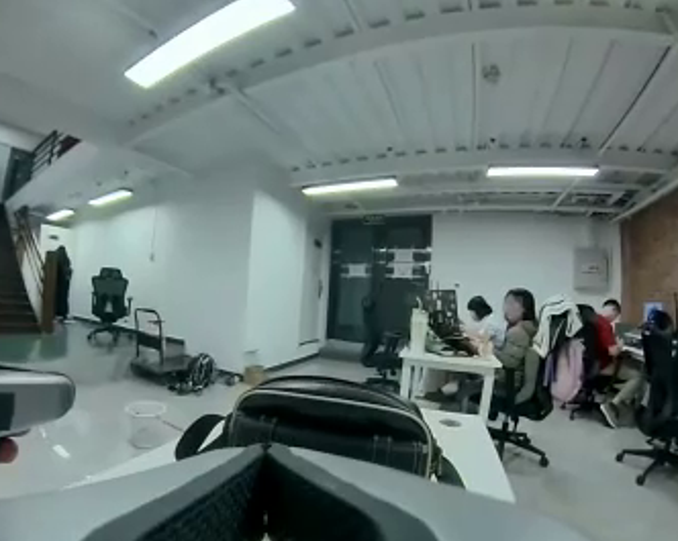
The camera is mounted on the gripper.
Prompt: So how far away from us is the bag at column 329, row 405 in this picture? [m] Tell me briefly.
Response: 0.3 m, roughly.

Prompt: Please compare the spot at column 158, row 309 and the spot at column 111, row 119 and say which is nearer to the camera. Tell me briefly.
Response: Pretty sure it's the spot at column 111, row 119.

Prompt: How far back from the spot at column 472, row 154 is the spot at column 423, row 231 along the optical axis? [m] Tell me briefly.
Response: Around 1.5 m, I think.

Prompt: What distance is the spot at column 78, row 478 from the camera at? [m] Tell me briefly.
Response: The spot at column 78, row 478 sits about 1.1 m away.

Prompt: Compute the depth of the spot at column 466, row 88 in camera coordinates. [m] Tell me briefly.
Response: 2.4 m or so.

Prompt: Quick one: depth of the spot at column 258, row 117? [m] Tell me briefly.
Response: 2.9 m from the camera.

